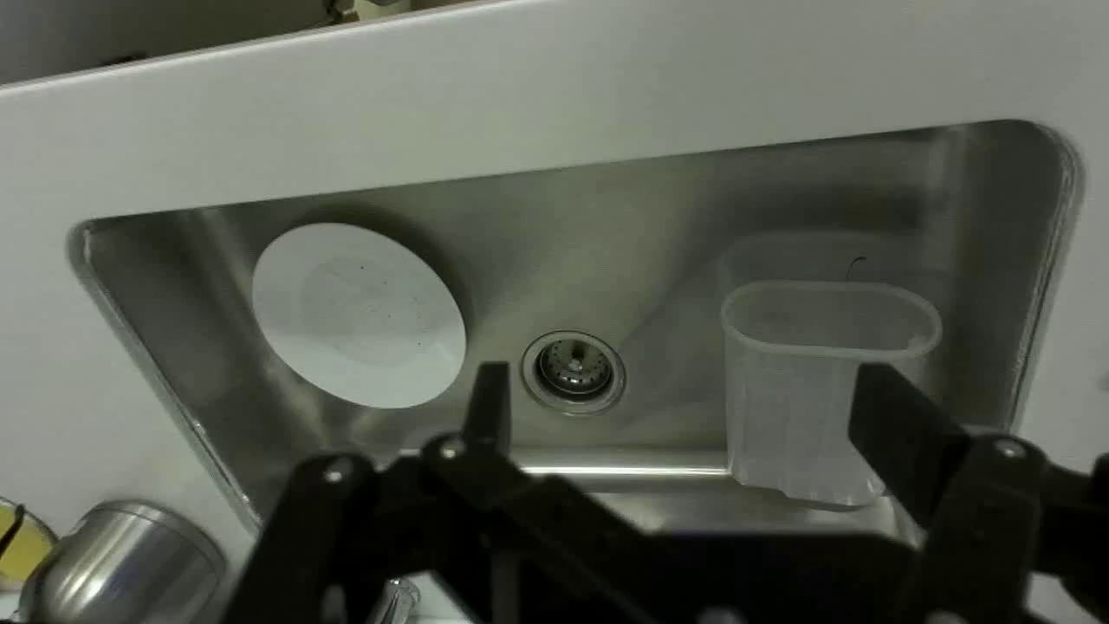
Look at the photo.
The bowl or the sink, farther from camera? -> The bowl.
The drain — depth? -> The depth is 69.1 cm.
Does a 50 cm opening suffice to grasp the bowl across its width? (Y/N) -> Y.
